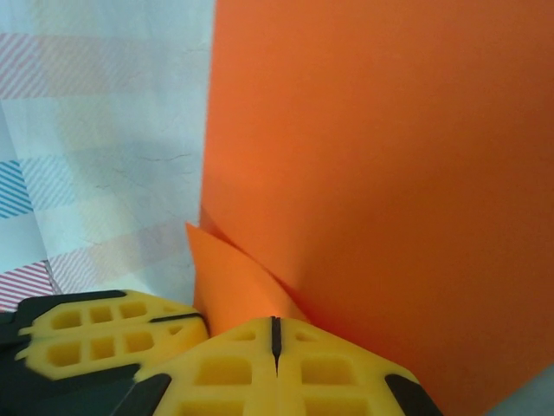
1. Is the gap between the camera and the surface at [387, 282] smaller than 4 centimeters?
no
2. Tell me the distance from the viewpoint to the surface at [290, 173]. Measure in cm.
8.9
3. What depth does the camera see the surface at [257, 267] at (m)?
0.110
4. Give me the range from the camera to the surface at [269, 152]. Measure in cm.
9.2
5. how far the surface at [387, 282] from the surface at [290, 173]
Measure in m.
0.036
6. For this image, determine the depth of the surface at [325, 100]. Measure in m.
0.075
